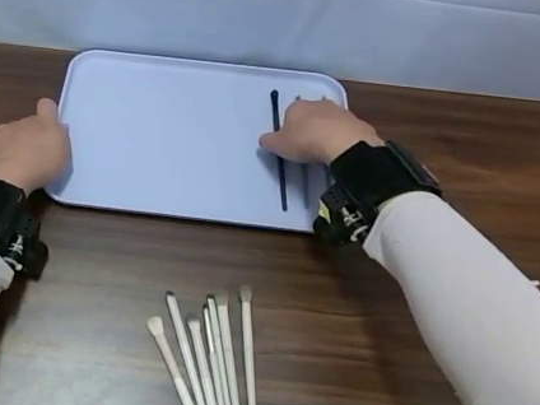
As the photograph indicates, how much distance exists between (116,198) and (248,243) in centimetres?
13.4

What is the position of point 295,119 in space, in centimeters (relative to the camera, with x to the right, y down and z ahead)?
(2.4, -8.8, 59.2)

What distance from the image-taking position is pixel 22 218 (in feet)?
1.54

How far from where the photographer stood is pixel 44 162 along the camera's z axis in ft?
1.67

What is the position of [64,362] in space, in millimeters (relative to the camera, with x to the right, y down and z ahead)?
(-164, 145, 489)

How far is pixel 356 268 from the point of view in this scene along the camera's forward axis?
0.60m

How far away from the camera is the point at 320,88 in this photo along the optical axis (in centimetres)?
70.3

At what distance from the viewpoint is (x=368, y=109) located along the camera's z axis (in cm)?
70.6

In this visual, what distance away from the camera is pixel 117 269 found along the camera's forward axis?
0.55m

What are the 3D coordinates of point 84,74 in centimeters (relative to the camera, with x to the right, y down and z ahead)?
(-20.4, -15.8, 64.8)

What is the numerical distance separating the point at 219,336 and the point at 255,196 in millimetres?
157

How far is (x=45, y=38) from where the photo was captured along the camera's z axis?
656mm

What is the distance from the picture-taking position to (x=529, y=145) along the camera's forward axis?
0.73 meters

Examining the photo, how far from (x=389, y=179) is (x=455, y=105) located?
0.994 ft

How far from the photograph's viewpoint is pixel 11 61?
0.65 metres
